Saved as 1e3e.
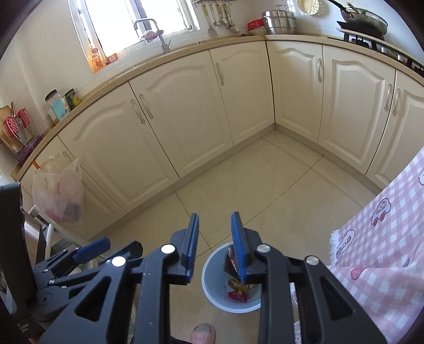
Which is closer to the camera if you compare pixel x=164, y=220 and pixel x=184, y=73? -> pixel x=184, y=73
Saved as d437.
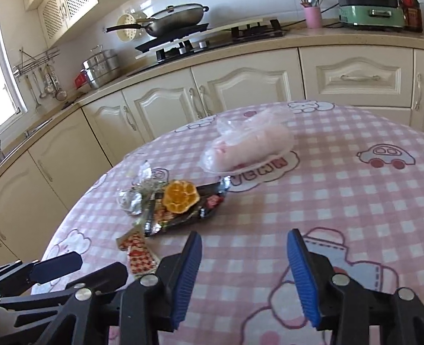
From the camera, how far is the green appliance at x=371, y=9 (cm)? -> 50.7
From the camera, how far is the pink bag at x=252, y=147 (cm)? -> 23.8
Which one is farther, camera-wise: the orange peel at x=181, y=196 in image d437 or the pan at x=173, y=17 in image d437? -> pan
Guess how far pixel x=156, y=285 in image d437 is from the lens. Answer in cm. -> 7.6
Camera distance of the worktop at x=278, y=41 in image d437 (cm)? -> 64.0
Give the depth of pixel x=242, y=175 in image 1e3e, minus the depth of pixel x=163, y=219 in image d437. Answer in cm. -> 81.9
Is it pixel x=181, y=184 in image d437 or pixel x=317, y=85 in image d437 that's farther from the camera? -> pixel x=317, y=85 in image d437
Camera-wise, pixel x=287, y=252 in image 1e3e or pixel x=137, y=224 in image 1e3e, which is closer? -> pixel x=287, y=252 in image 1e3e
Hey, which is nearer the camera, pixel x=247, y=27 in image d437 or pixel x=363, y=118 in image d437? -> pixel x=363, y=118 in image d437
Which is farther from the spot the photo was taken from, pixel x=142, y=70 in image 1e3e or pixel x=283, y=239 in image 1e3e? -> pixel x=283, y=239 in image 1e3e
